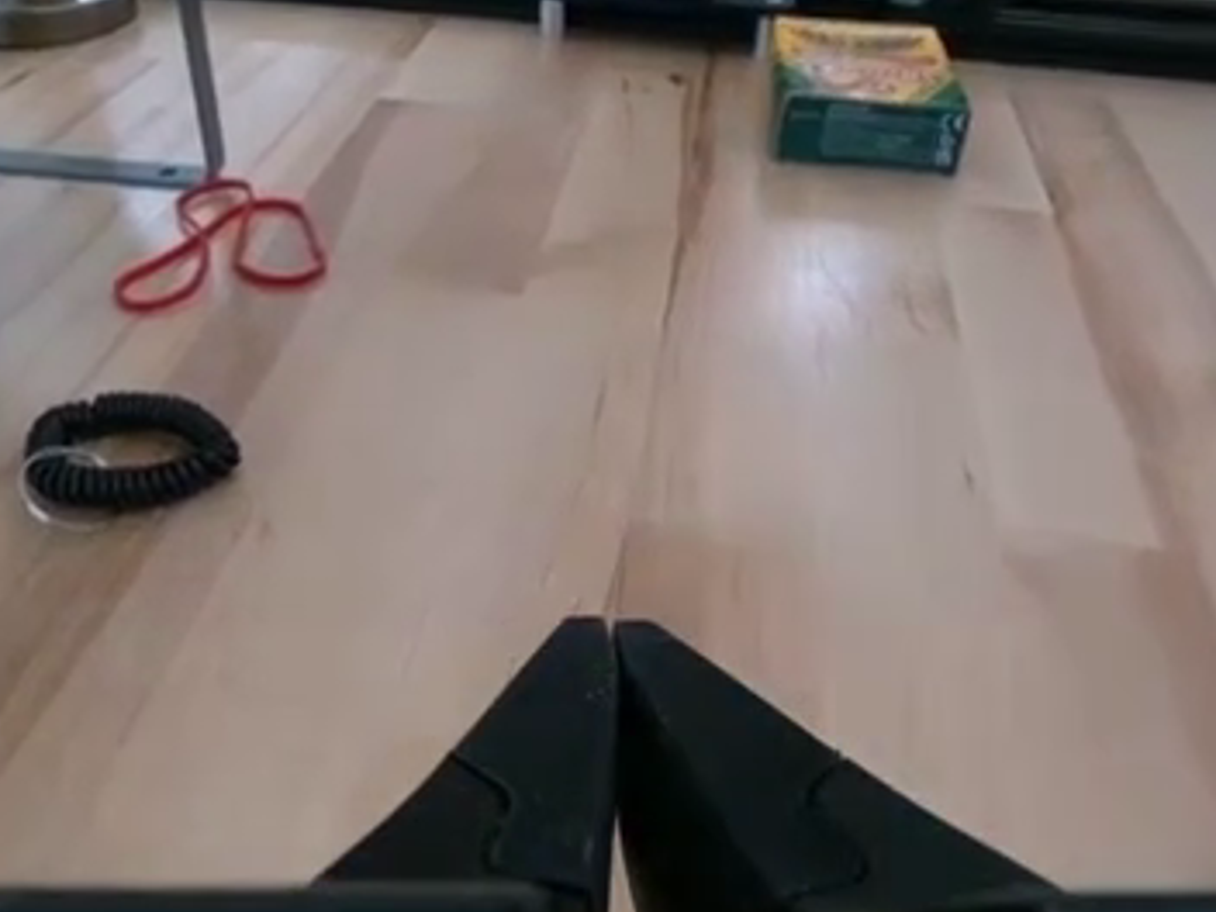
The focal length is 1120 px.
Input: Give an estimate of the overall length of the black coil at pixel x=95, y=488. Use millimetres. Return JSON.
Output: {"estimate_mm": 54}
